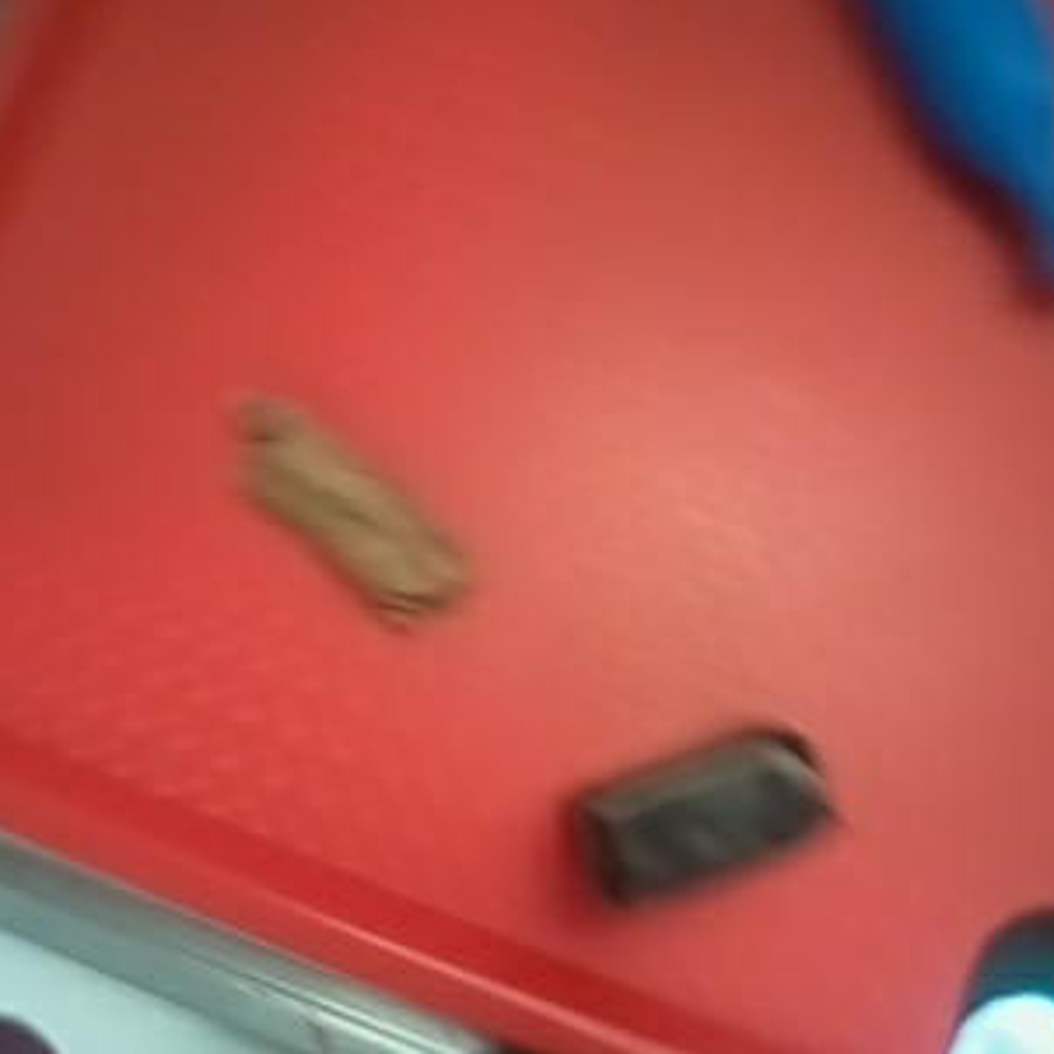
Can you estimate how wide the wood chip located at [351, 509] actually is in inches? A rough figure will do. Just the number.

1

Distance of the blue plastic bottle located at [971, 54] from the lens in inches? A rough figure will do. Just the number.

10

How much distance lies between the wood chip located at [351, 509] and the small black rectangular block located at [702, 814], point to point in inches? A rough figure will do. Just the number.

4

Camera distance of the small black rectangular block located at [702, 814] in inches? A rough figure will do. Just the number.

9

